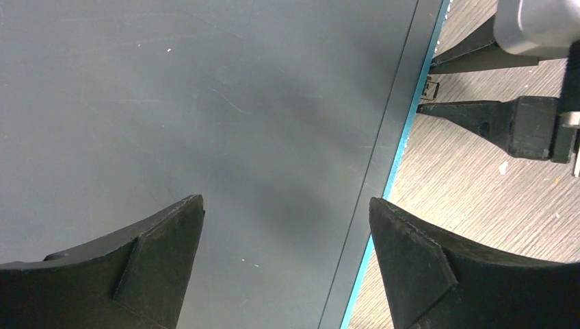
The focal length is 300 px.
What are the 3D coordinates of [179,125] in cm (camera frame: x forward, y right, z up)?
(20.3, -7.6, 2.8)

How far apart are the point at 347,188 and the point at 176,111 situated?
0.422ft

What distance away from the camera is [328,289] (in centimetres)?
21.3

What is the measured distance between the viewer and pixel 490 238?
25.0 cm

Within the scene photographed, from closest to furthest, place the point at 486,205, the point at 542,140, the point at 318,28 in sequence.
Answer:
the point at 542,140 → the point at 318,28 → the point at 486,205

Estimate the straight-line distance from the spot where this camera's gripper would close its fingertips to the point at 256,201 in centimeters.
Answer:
6.2

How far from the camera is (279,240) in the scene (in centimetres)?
21.0

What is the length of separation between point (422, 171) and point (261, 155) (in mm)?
137

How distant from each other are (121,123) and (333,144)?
0.482 ft

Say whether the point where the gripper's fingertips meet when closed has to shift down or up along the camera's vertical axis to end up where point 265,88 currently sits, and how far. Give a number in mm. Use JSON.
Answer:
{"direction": "up", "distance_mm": 71}

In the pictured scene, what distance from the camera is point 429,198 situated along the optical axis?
24.8cm

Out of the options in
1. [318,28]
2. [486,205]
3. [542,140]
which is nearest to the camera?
[542,140]

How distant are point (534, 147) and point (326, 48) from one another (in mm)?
132

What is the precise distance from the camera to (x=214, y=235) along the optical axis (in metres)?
0.210

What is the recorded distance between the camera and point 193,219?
13.6 centimetres

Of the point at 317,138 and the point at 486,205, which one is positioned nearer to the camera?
the point at 317,138

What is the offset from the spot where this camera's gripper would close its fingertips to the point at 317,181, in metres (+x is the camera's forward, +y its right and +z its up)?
(0.055, 0.021, 0.008)

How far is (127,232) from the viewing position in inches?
3.72

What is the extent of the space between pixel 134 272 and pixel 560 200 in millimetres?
316

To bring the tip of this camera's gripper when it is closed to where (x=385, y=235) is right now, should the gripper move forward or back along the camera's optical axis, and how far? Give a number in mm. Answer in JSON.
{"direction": "back", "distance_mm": 25}

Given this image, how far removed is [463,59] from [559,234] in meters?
0.192

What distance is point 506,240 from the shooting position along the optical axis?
0.820 ft

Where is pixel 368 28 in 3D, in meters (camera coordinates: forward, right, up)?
(0.193, 0.052, 0.091)

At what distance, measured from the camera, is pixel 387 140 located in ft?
0.658

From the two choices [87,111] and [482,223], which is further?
[482,223]

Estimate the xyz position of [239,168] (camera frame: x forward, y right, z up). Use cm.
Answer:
(20.5, -3.5, -0.2)

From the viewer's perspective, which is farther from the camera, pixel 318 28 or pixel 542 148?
pixel 318 28
